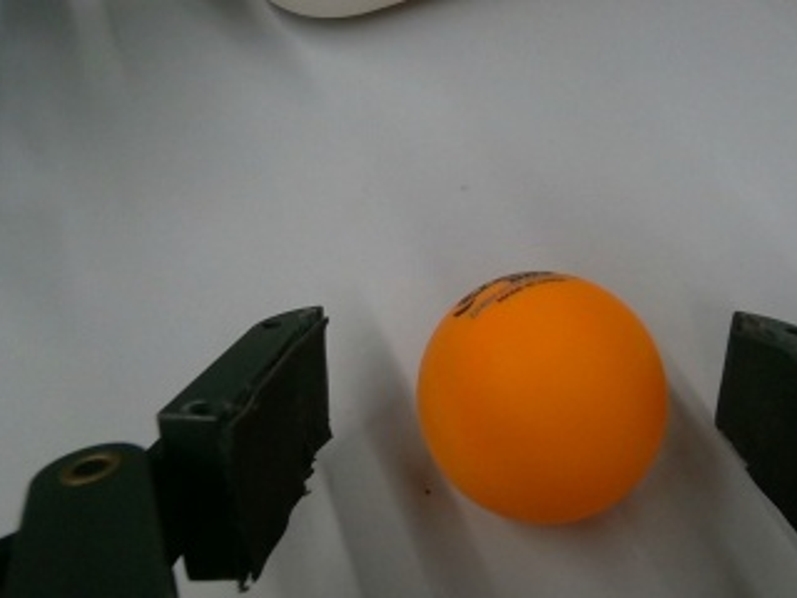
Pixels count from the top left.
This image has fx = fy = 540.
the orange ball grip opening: 1.5 in
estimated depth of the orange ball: 2.9 in
